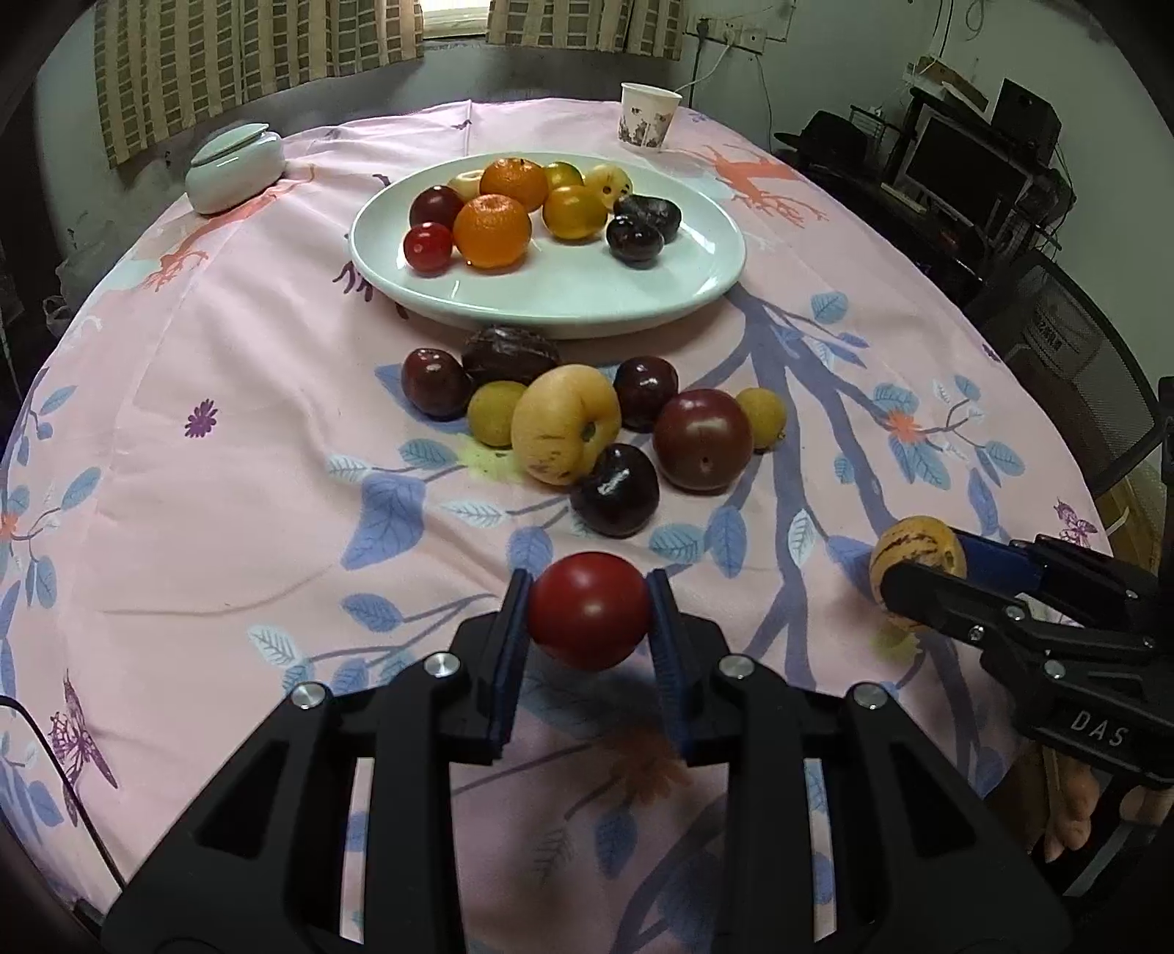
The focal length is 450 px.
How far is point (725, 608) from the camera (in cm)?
15.4
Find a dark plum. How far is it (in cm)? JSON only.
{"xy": [614, 489], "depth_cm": 15.6}
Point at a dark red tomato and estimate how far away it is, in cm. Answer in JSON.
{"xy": [704, 438], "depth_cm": 16.2}
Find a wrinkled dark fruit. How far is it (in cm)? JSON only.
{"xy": [509, 354], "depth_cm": 18.0}
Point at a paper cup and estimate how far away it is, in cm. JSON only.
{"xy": [646, 116], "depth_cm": 40.0}
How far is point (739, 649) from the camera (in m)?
0.14
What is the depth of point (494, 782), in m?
0.11
